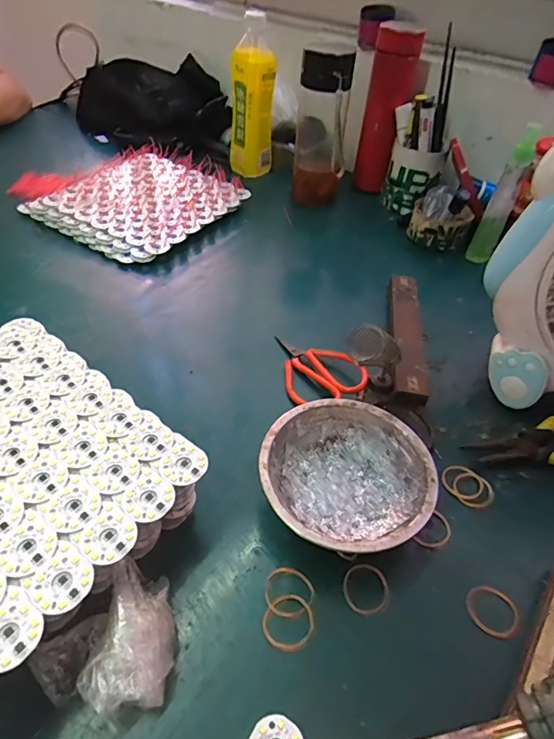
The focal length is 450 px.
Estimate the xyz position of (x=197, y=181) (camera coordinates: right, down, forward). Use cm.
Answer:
(-12.0, -28.3, 68.2)

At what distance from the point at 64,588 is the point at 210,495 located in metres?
0.139

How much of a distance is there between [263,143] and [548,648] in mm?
718

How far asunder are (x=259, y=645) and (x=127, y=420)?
170mm

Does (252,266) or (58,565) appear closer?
(58,565)

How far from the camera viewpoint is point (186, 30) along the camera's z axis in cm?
84.8

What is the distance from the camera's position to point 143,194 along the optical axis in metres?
0.644

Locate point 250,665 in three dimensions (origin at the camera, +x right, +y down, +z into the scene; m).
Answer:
(-0.016, 0.181, 0.277)

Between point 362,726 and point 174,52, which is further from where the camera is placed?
point 174,52

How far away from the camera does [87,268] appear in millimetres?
546

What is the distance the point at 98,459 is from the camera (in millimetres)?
295

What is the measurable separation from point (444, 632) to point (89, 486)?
248mm

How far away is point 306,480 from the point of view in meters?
0.362

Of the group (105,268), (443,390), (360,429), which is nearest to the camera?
(360,429)

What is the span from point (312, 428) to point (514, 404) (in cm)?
19.5

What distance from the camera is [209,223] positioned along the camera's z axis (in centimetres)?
62.5

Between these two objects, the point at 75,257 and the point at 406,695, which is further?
the point at 75,257

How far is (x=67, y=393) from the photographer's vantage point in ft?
1.090

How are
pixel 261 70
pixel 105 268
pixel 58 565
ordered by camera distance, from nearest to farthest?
1. pixel 58 565
2. pixel 105 268
3. pixel 261 70

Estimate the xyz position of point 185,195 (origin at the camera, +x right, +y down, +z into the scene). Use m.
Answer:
(-0.133, -0.253, 0.656)

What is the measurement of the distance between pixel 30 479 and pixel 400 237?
0.559 meters

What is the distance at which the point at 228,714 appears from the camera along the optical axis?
0.260 m

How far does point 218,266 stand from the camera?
0.579 metres
